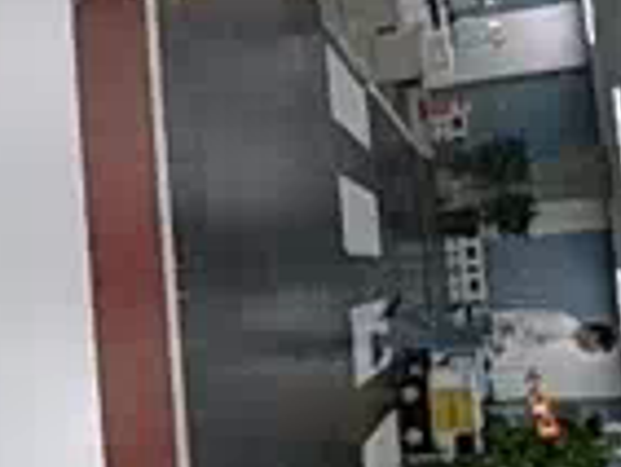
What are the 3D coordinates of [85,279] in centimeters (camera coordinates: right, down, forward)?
(-14.2, 2.9, 58.6)

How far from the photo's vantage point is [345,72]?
305.18 inches

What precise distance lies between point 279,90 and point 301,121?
62.2 centimetres

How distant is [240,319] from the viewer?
156.88 inches

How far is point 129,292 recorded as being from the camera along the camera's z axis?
9.183 ft

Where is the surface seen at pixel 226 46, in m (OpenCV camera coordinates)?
(-0.386, -0.835, 4.229)

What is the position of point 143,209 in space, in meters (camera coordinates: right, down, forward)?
(-0.535, -0.076, 2.975)

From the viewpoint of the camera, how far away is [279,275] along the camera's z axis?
189.38 inches

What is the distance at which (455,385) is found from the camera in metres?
8.707

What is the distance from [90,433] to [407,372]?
9.061 m

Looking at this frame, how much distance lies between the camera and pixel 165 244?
3137 millimetres

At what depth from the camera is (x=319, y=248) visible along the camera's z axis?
5.972 m

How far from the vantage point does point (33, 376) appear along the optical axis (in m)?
0.515

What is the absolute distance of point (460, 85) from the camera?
43.641ft
